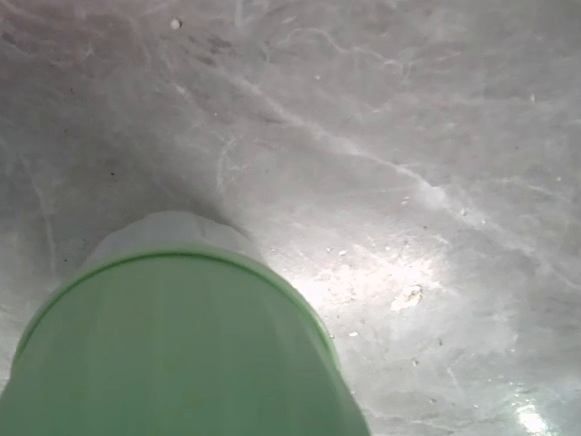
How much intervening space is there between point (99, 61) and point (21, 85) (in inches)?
1.13

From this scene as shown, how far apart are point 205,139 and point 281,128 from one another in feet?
0.092

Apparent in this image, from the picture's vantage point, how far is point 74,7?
0.122 metres

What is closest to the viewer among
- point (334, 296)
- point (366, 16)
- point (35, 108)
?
point (35, 108)

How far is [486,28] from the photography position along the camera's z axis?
16.4 centimetres

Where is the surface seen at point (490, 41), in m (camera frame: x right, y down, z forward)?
(0.065, -0.056, 0.165)

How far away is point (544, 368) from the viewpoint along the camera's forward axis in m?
0.209

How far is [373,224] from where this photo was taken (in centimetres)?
16.9

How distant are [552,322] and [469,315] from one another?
0.038 metres

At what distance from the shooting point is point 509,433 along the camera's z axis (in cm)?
21.5

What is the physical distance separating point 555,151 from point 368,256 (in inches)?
2.99

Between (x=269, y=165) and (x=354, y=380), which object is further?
(x=354, y=380)

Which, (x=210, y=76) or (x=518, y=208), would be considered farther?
(x=518, y=208)

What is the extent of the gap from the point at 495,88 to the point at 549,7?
0.027m

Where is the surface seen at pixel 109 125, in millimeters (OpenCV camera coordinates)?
(-65, -32, 132)

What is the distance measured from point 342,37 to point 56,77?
10.0 centimetres

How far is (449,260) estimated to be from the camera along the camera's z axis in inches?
7.18

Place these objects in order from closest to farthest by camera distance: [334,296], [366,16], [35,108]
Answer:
[35,108]
[366,16]
[334,296]

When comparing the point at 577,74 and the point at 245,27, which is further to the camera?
the point at 577,74

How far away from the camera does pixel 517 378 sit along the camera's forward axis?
0.679 feet

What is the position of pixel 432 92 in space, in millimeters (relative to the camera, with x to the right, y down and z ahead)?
(47, -41, 163)

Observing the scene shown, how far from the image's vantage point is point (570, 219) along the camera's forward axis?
0.192 metres

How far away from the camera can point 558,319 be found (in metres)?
0.204
